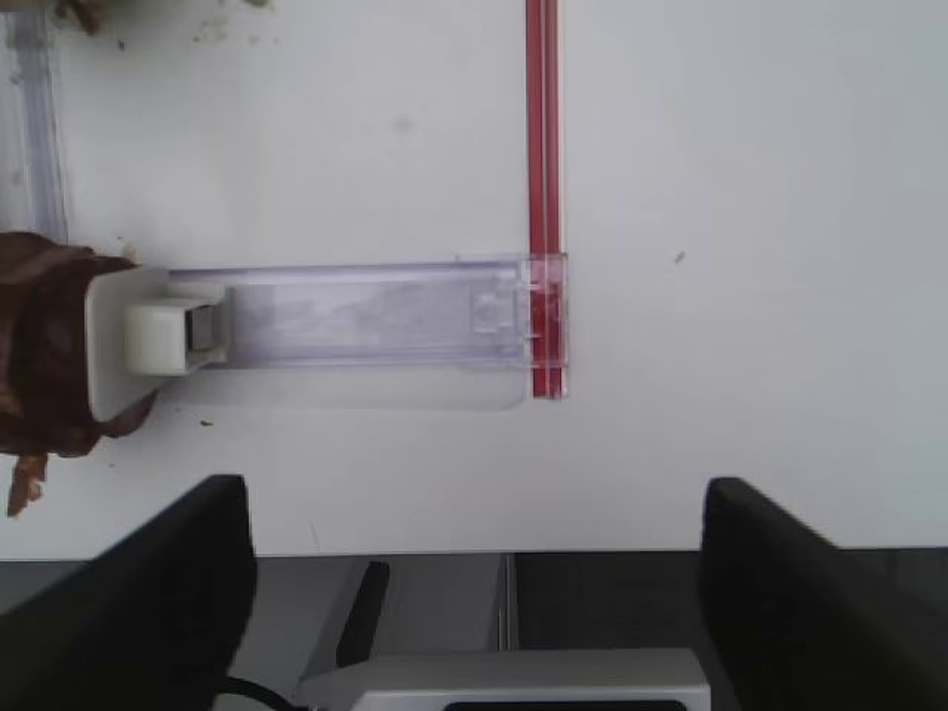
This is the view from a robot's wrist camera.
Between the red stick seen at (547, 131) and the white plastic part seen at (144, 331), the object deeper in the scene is the red stick.
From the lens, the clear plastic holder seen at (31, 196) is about 24.2 cm away.
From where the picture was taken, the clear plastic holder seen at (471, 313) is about 24.3 cm away.
